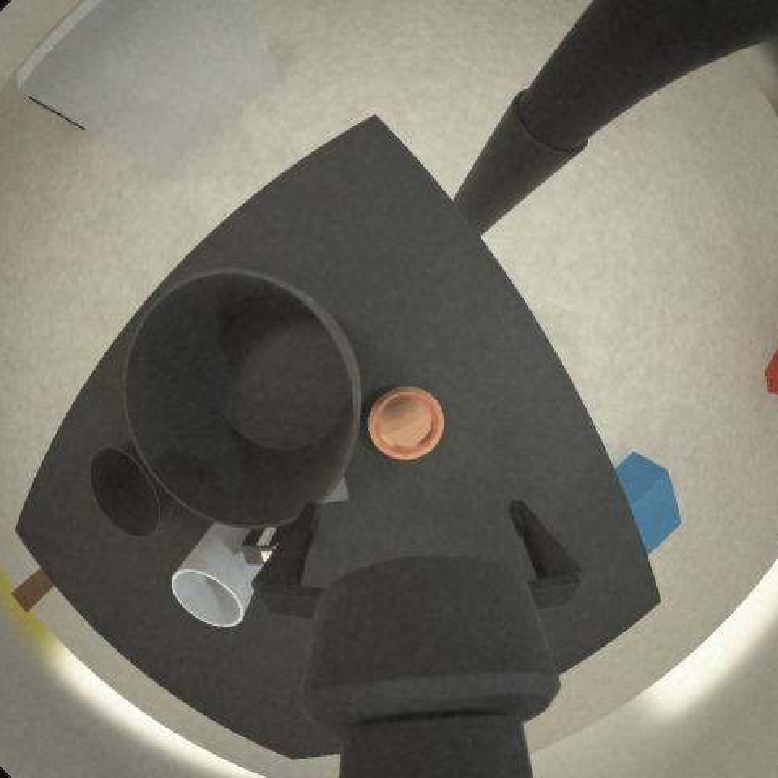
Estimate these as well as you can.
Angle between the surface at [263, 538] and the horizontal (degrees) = 89
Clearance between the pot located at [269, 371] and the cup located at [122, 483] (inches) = 2.1
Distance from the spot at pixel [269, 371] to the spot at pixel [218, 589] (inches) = 9.7
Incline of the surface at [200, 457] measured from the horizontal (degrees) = 85
